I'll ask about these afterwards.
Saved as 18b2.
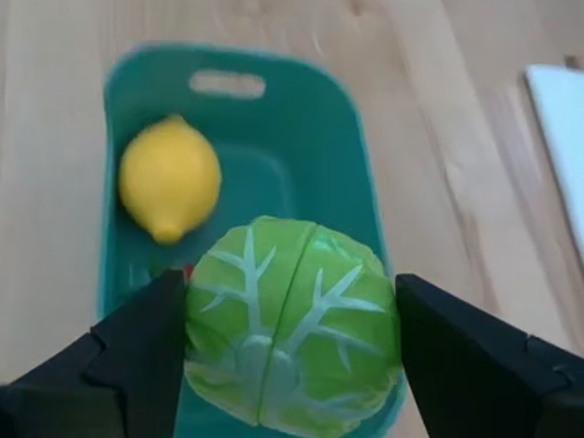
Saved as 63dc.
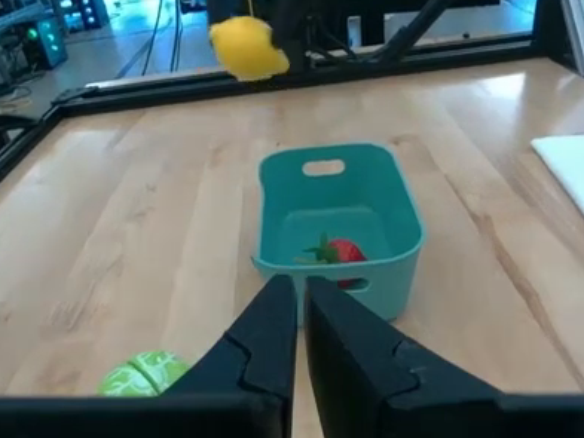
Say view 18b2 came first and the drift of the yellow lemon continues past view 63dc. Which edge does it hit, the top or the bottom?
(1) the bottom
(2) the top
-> (2) the top
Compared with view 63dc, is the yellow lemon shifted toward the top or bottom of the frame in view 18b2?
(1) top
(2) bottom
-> (2) bottom
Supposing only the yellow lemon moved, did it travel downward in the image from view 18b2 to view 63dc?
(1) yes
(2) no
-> (2) no
